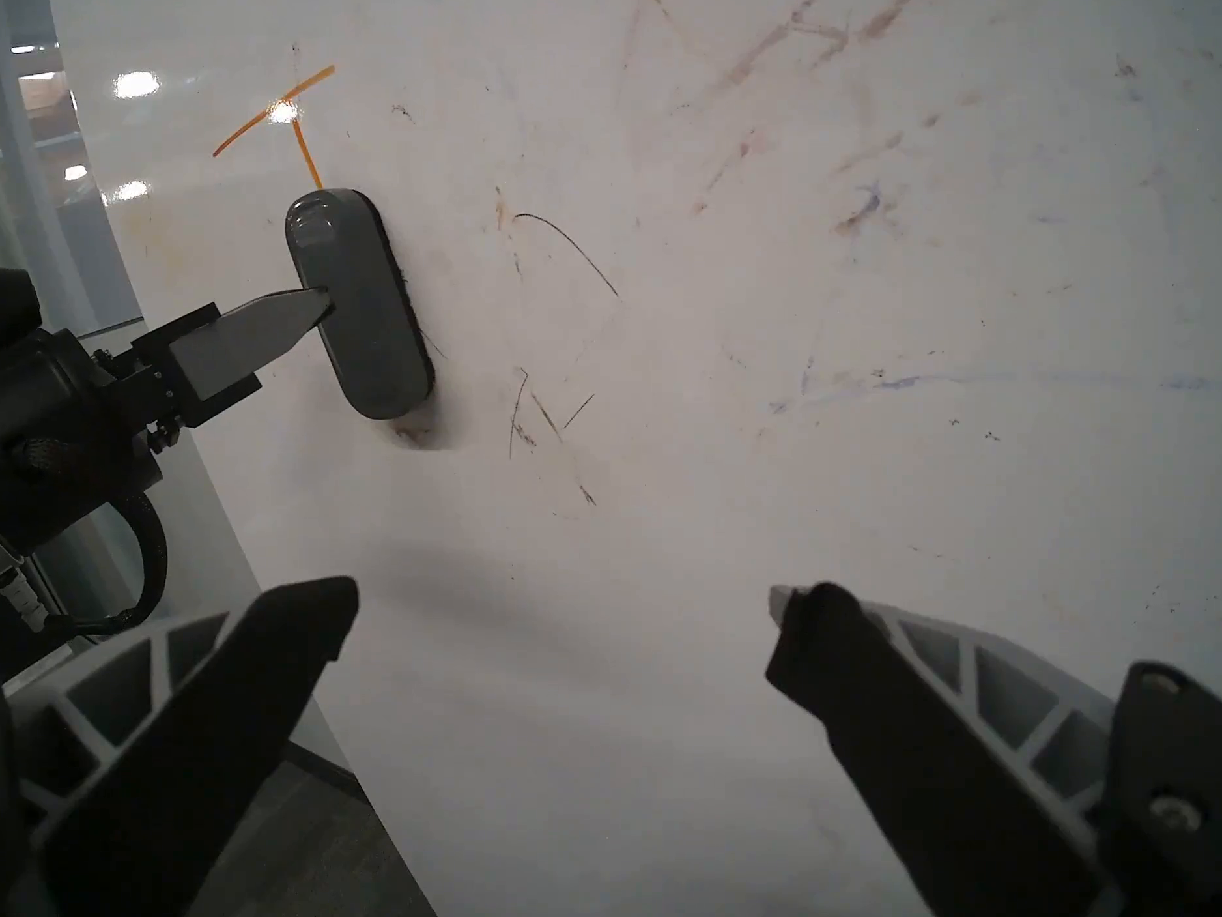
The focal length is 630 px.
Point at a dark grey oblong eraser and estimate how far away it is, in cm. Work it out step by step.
Pixel: (334, 229)
Edges: (319, 190), (399, 416)
Apparent span = √((399 - 319)² + (416 - 190)²) = 240 px
Real span ≈ 12.3 cm
Depth = focal length · real span / apparent span = 630 · 12.3 / 240 = 32.3 cm
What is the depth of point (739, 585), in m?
0.304
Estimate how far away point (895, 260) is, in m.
0.214
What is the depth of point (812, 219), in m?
0.222
